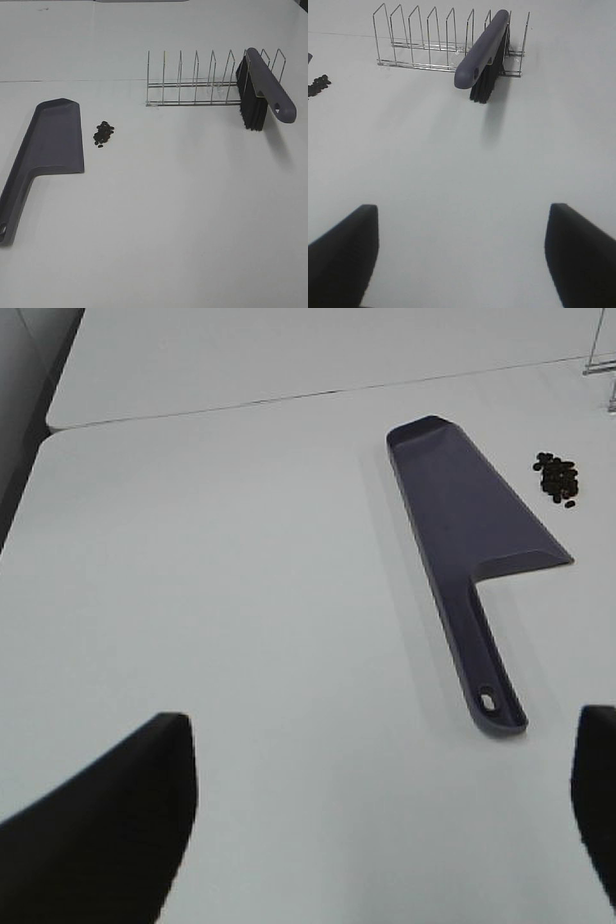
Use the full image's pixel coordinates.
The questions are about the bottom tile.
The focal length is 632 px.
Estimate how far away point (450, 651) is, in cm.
44.2
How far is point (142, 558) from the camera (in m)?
0.53
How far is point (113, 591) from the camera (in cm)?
50.4
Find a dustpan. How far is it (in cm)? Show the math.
Location: (467, 520)
Endpoints: (431, 588), (562, 547)
Span in pixels = √((562 − 431)² + (588 − 547)²) = 137 px
Real span ≈ 11.1 cm
Depth = focal length × real span ÷ span in pixels = 632 × 11.1 ÷ 137 = 51.2 cm
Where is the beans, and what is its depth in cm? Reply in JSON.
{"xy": [557, 475], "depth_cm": 55.7}
